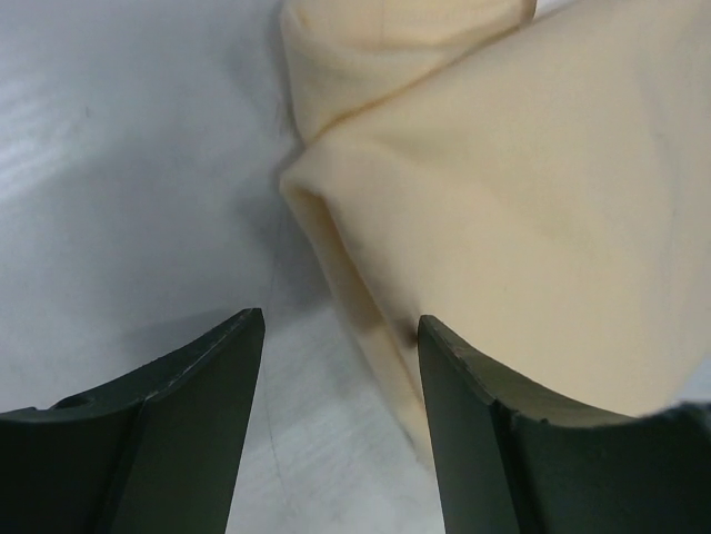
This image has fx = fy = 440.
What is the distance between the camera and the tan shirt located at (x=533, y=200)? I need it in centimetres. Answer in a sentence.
Looking through the camera, the tan shirt located at (x=533, y=200) is about 17.7 centimeters away.

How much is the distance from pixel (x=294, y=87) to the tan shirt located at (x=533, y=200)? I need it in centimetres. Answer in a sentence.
As the crow flies, pixel (x=294, y=87) to the tan shirt located at (x=533, y=200) is 10.5 centimeters.

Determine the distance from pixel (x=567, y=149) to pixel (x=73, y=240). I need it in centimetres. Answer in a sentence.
The real-world distance between pixel (x=567, y=149) and pixel (x=73, y=240) is approximately 18.0 centimeters.

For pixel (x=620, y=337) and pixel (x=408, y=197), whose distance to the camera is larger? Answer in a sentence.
In terms of distance to the camera, between pixel (x=620, y=337) and pixel (x=408, y=197) the larger belongs to pixel (x=620, y=337).

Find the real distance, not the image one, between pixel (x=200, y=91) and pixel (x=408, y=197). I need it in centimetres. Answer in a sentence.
Going straight from pixel (x=200, y=91) to pixel (x=408, y=197) covers 7.3 centimeters.

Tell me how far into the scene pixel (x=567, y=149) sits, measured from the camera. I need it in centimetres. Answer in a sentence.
Along the camera's viewing axis, pixel (x=567, y=149) is 17.6 centimeters out.

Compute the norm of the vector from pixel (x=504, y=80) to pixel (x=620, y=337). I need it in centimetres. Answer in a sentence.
Measured in 3D, the distance from pixel (x=504, y=80) to pixel (x=620, y=337) is 15.0 centimeters.

